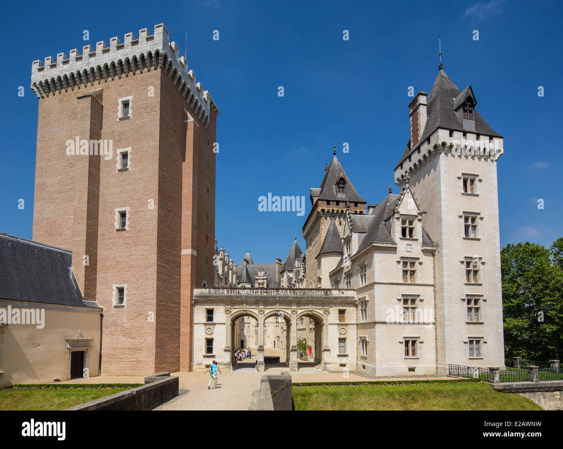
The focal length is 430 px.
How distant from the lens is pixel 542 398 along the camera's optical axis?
27828mm

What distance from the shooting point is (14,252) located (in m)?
29.2

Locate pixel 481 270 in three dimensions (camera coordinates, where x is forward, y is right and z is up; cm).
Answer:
(3456, 1600, -367)

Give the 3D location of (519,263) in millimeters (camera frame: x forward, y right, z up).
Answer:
(43156, 23694, -3845)

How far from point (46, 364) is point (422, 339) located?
27.0m

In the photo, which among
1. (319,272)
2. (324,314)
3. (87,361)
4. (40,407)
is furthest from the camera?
(319,272)

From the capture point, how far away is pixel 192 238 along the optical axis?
38656 millimetres

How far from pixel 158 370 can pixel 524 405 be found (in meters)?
24.8

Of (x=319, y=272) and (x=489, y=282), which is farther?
(x=319, y=272)

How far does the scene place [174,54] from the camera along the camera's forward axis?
1492 inches

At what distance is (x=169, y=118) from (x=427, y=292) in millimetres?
26045

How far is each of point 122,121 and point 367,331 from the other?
88.1 ft

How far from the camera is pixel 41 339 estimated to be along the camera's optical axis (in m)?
27.9

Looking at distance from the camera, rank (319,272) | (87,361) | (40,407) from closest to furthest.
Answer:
(40,407) → (87,361) → (319,272)

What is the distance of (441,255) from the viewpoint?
34094 millimetres

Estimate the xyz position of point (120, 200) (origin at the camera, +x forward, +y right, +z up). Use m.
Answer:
(35.50, -13.20, 1.95)

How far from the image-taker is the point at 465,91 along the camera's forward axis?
3669 cm

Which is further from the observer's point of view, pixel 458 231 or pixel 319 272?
pixel 319 272

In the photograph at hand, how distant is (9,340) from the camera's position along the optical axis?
25.5 meters

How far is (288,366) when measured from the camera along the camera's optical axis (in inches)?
1639

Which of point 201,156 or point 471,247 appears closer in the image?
point 471,247

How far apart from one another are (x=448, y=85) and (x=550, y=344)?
82.7ft
